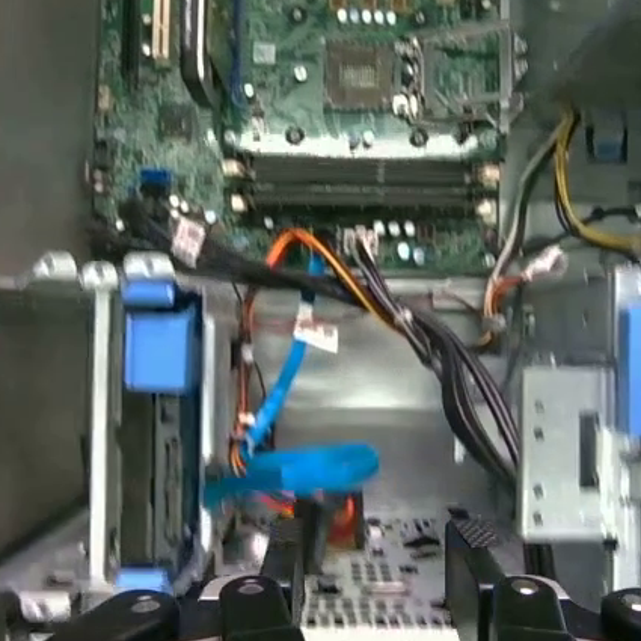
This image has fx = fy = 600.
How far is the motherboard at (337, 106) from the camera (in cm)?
35.8
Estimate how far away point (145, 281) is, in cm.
21.5
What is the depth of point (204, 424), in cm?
22.7
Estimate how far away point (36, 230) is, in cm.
27.9
